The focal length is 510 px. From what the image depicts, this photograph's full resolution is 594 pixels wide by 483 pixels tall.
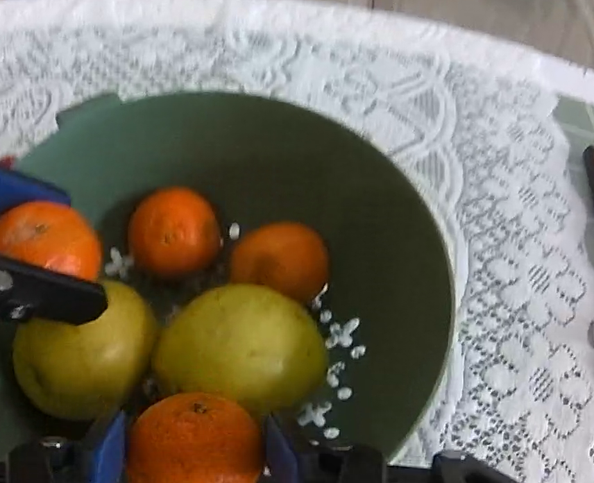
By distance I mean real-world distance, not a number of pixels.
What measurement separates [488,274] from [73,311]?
0.732ft

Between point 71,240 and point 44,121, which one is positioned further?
point 44,121

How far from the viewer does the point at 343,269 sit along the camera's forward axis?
0.250 m

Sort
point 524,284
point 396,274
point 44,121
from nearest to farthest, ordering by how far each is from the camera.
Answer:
point 396,274 → point 524,284 → point 44,121

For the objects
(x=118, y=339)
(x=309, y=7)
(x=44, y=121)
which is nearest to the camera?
(x=118, y=339)

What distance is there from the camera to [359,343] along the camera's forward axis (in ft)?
0.792

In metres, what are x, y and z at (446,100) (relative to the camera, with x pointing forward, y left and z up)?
(0.376, -0.116, 0.107)

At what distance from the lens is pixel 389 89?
37.7 cm

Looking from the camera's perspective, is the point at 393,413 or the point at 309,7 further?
the point at 309,7

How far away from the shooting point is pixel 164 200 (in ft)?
0.800

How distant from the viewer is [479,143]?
1.145 ft

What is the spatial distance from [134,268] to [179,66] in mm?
192

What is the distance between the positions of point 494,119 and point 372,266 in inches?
8.20

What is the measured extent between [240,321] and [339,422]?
0.227 feet

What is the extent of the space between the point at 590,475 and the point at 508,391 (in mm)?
67

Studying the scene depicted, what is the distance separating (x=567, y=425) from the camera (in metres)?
0.233

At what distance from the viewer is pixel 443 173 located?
0.328 m

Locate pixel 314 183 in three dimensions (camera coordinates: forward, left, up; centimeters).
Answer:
(24.4, -0.9, 2.7)

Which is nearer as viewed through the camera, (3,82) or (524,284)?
(524,284)

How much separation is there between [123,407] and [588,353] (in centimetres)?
24.6

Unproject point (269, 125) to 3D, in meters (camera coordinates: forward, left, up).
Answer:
(0.237, 0.012, 0.053)

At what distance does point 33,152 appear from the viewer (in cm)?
20.8

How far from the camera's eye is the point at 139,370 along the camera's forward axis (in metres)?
0.193
